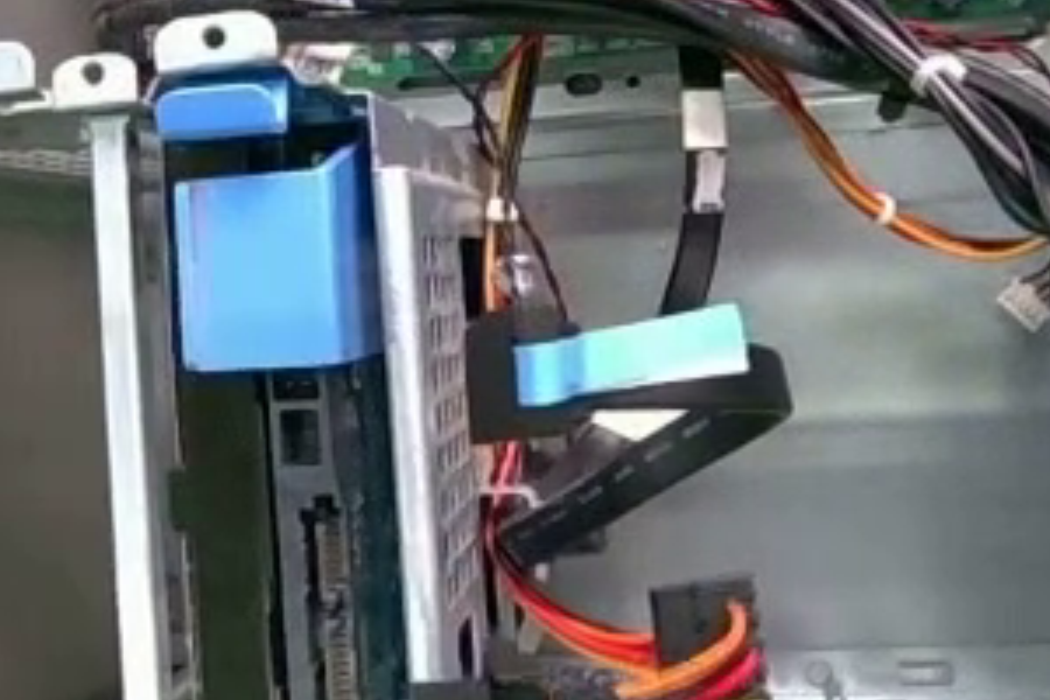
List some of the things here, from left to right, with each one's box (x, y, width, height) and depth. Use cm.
1. silver metal bracket: [49, 52, 91, 60], 19.1 cm
2. silver metal bracket: [154, 10, 126, 67], 18.9 cm

